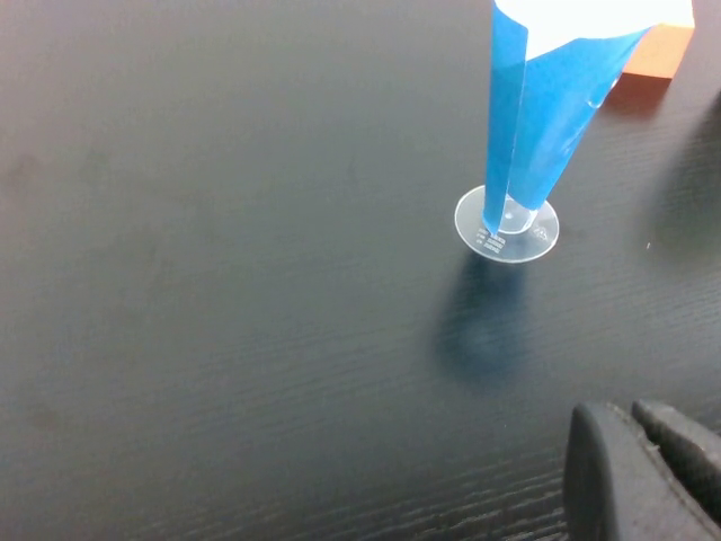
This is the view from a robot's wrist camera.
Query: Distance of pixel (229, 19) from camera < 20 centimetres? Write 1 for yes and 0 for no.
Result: 0
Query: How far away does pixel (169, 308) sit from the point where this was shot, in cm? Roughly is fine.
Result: 31 centimetres
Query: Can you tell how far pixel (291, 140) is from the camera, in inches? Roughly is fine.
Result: 15 inches
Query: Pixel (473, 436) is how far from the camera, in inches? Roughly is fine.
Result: 11 inches
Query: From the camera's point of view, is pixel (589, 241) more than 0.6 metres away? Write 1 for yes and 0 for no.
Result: 0
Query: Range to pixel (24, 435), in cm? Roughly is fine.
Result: 27 centimetres
